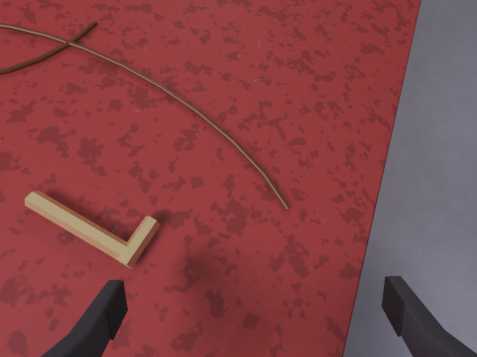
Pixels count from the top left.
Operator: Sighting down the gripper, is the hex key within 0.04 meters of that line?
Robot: no
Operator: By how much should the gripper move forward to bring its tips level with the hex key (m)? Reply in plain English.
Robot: The hex key lies ahead of the gripper tips, along the gripper axis, by 0.034 meters.
